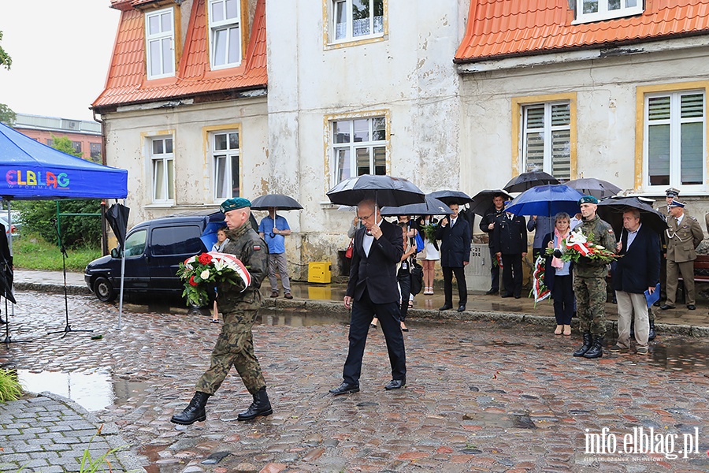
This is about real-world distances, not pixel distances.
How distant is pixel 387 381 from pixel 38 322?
7.80 meters

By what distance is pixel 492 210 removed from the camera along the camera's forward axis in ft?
46.7

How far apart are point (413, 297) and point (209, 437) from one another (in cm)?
788

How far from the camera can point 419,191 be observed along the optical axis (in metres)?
7.74

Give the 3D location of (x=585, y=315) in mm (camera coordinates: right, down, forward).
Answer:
(2921, 1000, 8898)

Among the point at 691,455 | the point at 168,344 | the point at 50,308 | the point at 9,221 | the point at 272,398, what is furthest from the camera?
the point at 50,308

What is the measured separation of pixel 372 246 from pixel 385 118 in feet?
31.8

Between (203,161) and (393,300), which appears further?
(203,161)

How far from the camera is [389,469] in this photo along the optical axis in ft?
16.5

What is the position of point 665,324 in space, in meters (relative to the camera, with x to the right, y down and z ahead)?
(4.68, 1.32, 10.61)

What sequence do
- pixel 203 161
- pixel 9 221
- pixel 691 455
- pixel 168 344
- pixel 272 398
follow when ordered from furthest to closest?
1. pixel 203 161
2. pixel 9 221
3. pixel 168 344
4. pixel 272 398
5. pixel 691 455

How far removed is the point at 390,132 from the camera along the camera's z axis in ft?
53.2

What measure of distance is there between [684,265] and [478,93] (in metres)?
5.65

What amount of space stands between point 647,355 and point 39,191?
8165 mm

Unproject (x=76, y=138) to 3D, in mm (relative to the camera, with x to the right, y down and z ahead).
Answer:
(-30813, -10852, 77938)

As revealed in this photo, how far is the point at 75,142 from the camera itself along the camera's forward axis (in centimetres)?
7825

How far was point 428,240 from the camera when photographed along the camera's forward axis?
14070 mm

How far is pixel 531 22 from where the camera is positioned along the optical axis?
14.8 m

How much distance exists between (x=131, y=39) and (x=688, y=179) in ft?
54.2

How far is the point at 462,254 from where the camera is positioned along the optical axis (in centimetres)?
1238

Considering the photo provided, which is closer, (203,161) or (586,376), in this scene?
(586,376)

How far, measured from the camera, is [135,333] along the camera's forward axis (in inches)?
436
